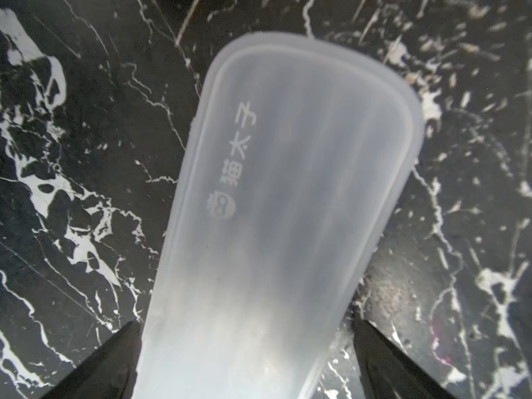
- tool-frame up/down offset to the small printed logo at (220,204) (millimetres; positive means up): 41
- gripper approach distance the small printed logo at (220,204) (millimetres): 29
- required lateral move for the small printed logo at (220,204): left
